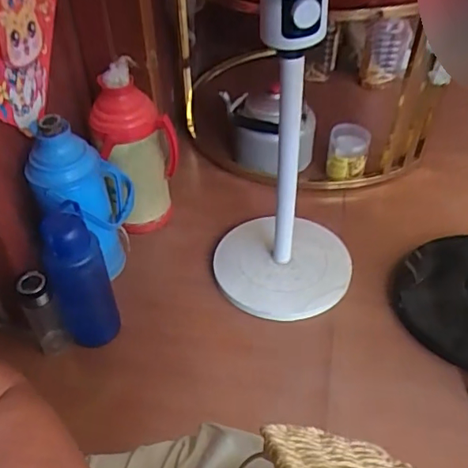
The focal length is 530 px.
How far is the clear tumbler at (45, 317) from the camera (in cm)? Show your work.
Opposite edges: (26, 271), (56, 352)
True size ≈ 16.6 cm
Apparent size = sqrt((56 - 26)^2 + (352 - 271)^2) = 86 px
Depth = focal length * true size / apparent size = 530 * 16.6 / 86 = 102.3 cm
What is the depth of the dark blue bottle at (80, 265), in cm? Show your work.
Opposite edges: (60, 204), (101, 346)
True size ≈ 27.2 cm
Apparent size = sqrt((101 - 60)^2 + (346 - 204)^2) = 148 px
Depth = focal length * true size / apparent size = 530 * 27.2 / 148 = 97.4 cm
